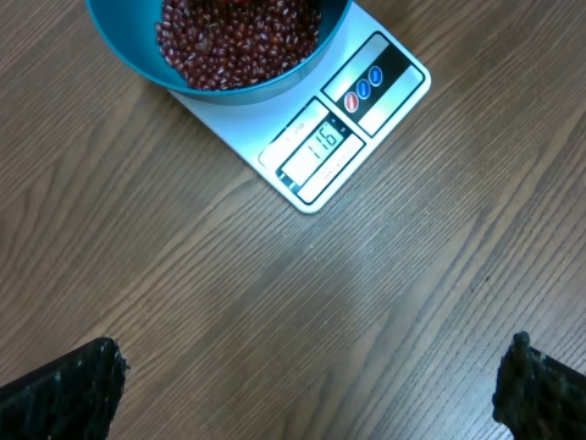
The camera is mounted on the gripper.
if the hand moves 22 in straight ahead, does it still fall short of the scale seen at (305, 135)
No.

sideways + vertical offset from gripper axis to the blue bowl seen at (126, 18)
12.8 cm to the left; 7.8 cm up.

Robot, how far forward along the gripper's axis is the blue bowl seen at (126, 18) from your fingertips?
Approximately 22.5 cm.

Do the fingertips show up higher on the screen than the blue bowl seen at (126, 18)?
No.

